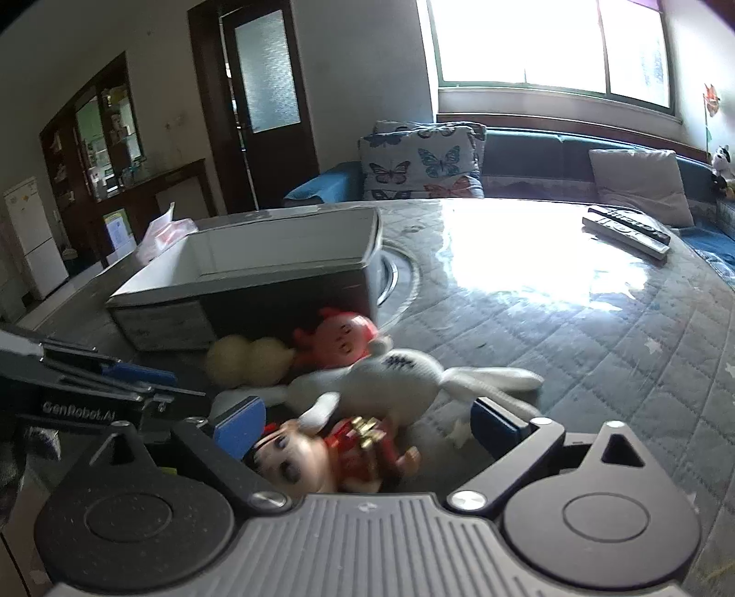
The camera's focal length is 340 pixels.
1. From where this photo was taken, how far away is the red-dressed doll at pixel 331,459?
The camera is 6.2 in from the red-dressed doll at pixel 331,459.
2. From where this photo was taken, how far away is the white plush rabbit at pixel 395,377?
The camera is 7.6 in from the white plush rabbit at pixel 395,377.
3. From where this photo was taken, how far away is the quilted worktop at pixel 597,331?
The camera is 10.2 in from the quilted worktop at pixel 597,331.
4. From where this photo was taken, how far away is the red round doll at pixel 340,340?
The camera is 9.2 in from the red round doll at pixel 340,340.
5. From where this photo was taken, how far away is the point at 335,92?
The camera is 69.6 in from the point at 335,92.
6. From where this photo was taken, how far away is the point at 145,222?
The camera is 102.9 in from the point at 145,222.
